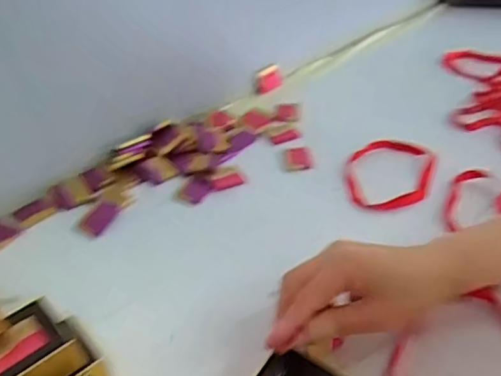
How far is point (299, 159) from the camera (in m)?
0.560
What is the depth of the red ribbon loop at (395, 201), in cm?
52.4
